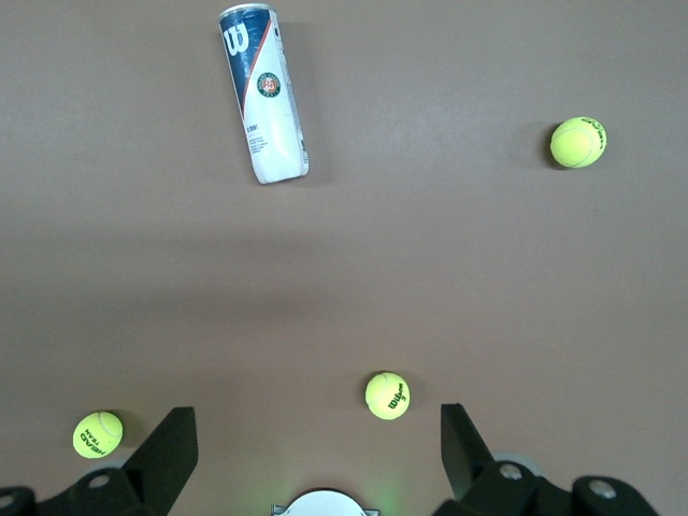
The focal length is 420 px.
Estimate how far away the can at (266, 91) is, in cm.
53.5
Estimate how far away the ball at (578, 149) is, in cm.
53.8
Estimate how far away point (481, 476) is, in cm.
10.5
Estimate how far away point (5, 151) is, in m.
0.601
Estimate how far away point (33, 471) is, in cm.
71.0
